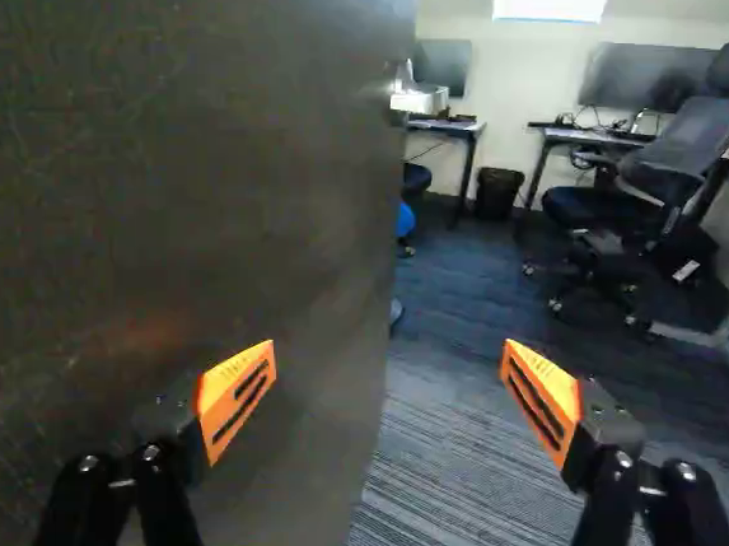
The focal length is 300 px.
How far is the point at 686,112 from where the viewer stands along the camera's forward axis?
1331mm

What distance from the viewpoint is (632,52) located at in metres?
1.793

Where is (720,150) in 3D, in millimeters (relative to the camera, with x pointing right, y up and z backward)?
(1472, 508, -1139)

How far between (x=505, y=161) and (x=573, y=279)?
4.057 ft

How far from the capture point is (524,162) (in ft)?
8.073

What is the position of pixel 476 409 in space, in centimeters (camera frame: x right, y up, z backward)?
(41.5, -50.6, -109.2)

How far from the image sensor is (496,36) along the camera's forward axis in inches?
85.15

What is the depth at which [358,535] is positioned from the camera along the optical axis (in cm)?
78.4

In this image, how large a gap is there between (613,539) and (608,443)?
0.037 meters

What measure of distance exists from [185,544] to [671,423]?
1.598 m

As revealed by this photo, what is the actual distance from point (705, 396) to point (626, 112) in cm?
190.3

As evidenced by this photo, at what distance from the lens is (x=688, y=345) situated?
1.354 metres

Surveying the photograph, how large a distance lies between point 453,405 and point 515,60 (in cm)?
244.6

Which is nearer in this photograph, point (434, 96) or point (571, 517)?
point (434, 96)

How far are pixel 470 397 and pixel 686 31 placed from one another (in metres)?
2.604

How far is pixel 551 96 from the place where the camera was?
7.153ft

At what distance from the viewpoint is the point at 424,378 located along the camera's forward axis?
1206 mm

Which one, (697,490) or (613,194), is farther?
(613,194)

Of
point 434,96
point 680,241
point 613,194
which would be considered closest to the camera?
point 434,96

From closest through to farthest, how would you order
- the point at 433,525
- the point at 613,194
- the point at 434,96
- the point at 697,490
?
the point at 697,490
the point at 434,96
the point at 433,525
the point at 613,194

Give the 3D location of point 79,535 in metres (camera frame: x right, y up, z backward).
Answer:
(-0.079, -0.073, -0.083)

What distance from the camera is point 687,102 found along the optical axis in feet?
4.412

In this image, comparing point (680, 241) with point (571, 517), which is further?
point (680, 241)
